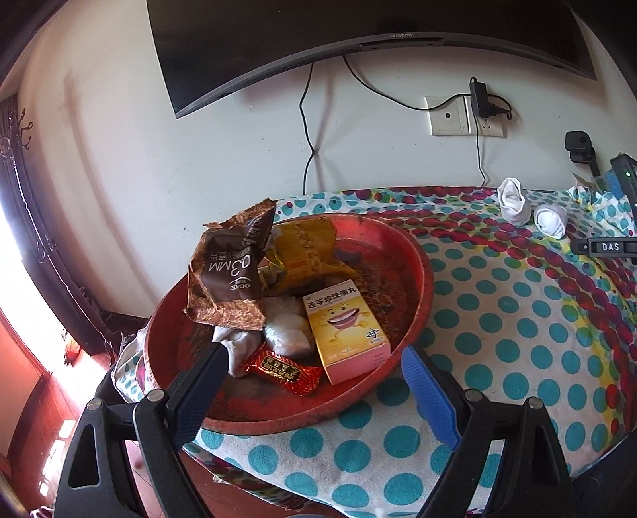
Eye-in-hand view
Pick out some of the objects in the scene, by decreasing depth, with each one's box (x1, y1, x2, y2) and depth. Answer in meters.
- white wall socket: [424, 96, 469, 136], 0.358 m
- white wall socket: [465, 98, 504, 137], 0.332 m
- black power adapter: [469, 77, 512, 120], 0.287 m
- red round tray: [145, 214, 433, 435], 0.268 m
- white rolled sock: [497, 177, 531, 226], 0.255 m
- yellow plastic packet: [267, 218, 364, 296], 0.248 m
- brown snack bag: [184, 199, 276, 330], 0.208 m
- white rolled sock: [212, 326, 262, 378], 0.197 m
- red candy wrapper: [243, 343, 324, 396], 0.175 m
- yellow medicine box: [303, 280, 391, 385], 0.175 m

